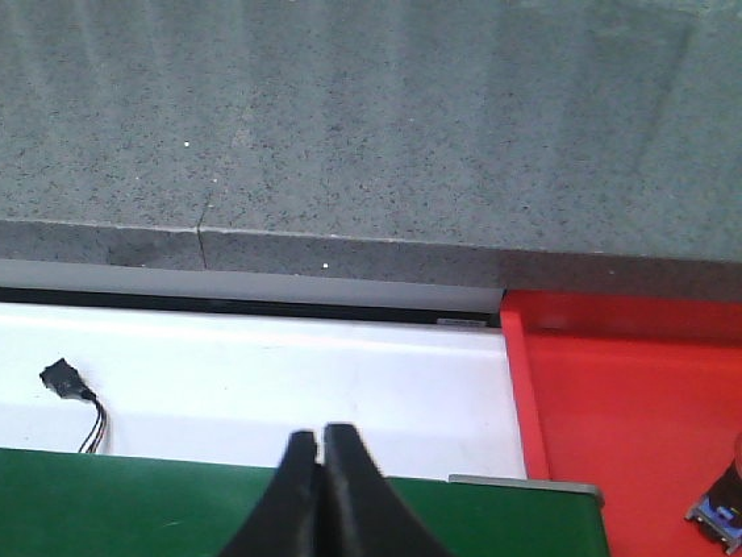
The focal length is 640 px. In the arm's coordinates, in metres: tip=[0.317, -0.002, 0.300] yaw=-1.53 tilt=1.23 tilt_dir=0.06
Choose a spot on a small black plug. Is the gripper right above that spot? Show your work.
Small black plug: pixel (59, 375)
Spot straight below the gripper: below the picture
Offset right in the picture ≈ -0.205 m
Offset up in the picture ≈ 0.263 m
Picture right, in the arm's axes = (cos(yaw), sin(yaw)) = (cos(-1.53), sin(-1.53)) = (0.041, -0.999)
Picture up, in the arm's axes = (-sin(yaw), cos(yaw)) = (0.999, 0.041)
Move = offset right * picture right + offset up * picture up = -0.205 * (0.041, -0.999) + 0.263 * (0.999, 0.041) = (0.254, 0.216) m
New position = tip + move = (0.317, -0.002) + (0.254, 0.216) = (0.571, 0.214) m
Length of the move = sqrt(0.254^2 + 0.216^2) = 0.333 m
Lined up (within 0.02 m)? 0.333 >= 0.02, so no
